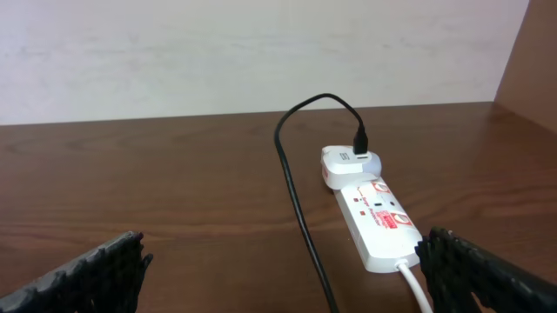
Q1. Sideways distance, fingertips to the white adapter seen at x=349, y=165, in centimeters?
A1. Measured sideways from the fingers, the position of the white adapter seen at x=349, y=165 is 8.7 centimeters to the right.

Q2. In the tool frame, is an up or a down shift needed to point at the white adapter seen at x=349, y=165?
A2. In the end effector's frame, the vertical direction toward the white adapter seen at x=349, y=165 is down.

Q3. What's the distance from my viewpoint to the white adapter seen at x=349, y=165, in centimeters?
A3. The z-distance from the camera to the white adapter seen at x=349, y=165 is 34.0 centimeters.

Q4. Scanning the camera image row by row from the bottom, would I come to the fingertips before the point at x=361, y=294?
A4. No.

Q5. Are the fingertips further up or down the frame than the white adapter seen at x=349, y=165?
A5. The fingertips are further down in the frame.

